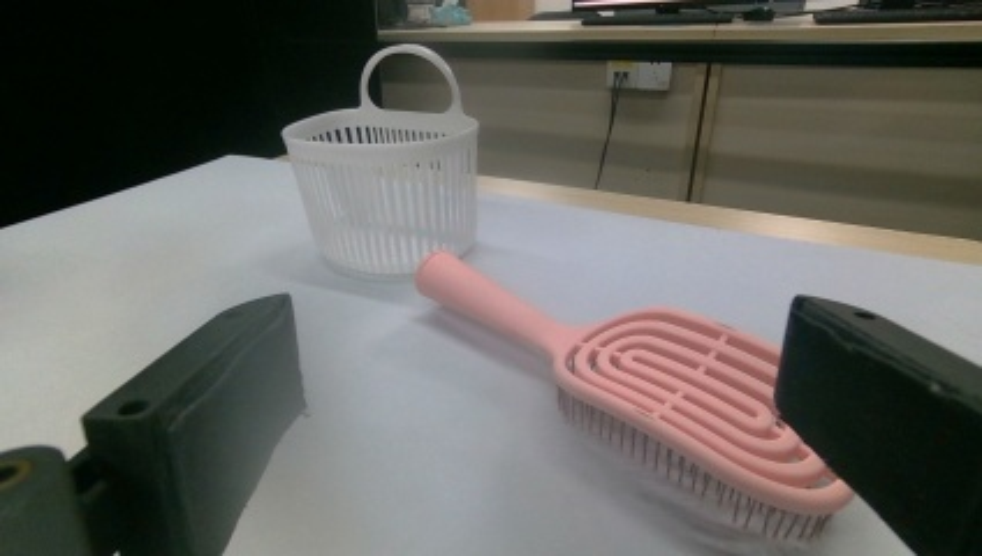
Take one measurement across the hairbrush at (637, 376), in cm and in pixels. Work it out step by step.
Real size ≈ 6.7 cm
Edge pixels: (598, 435), (682, 312)
Size in the image = √((682 − 598)² + (435 − 312)²) = 149 px
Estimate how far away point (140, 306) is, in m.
0.332
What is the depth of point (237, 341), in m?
0.072
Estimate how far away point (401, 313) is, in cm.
30.8
